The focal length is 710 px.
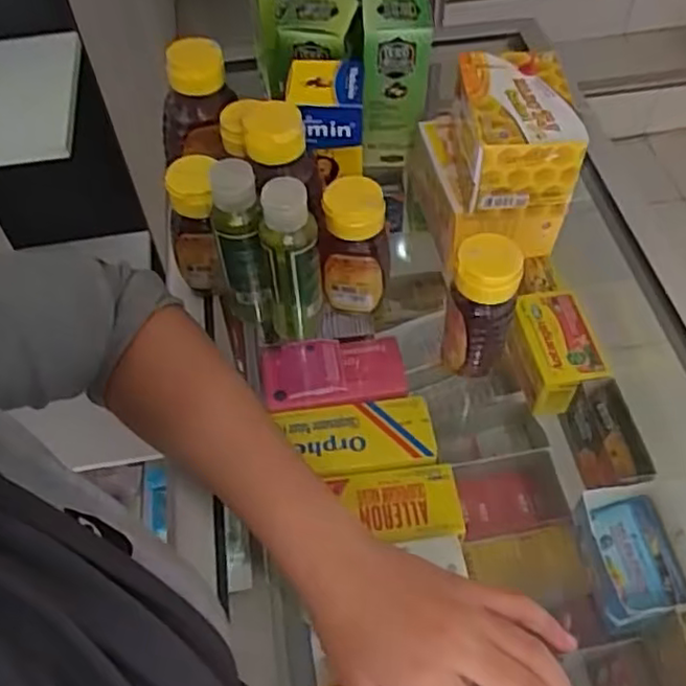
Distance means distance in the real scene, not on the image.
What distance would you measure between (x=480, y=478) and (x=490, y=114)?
52.2cm

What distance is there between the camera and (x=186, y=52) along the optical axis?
1.620ft

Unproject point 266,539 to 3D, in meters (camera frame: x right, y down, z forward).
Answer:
(-0.041, 0.106, 0.381)

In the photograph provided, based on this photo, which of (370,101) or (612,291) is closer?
(370,101)

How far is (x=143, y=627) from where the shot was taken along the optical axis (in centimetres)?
28.0

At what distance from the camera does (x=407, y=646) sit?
33.6 cm

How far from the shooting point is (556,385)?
673mm

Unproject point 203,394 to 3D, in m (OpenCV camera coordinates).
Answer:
(-0.079, 0.029, 0.399)

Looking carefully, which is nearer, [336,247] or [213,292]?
[336,247]

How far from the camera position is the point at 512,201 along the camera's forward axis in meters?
0.477

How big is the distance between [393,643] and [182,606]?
104mm

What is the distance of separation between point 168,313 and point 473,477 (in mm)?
536

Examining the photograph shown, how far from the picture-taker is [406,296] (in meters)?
1.053

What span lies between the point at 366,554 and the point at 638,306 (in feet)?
4.831

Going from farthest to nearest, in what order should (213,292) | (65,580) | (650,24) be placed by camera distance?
(650,24)
(213,292)
(65,580)

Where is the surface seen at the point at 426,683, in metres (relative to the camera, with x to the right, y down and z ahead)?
(0.039, 0.158, 0.329)

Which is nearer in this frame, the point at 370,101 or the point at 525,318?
the point at 370,101

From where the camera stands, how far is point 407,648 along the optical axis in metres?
0.336

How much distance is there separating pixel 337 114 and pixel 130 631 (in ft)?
1.150

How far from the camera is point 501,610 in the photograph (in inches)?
14.24

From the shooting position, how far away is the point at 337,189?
1.468 ft

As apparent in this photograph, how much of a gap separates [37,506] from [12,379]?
0.337 feet

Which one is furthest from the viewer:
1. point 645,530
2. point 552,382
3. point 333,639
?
point 552,382
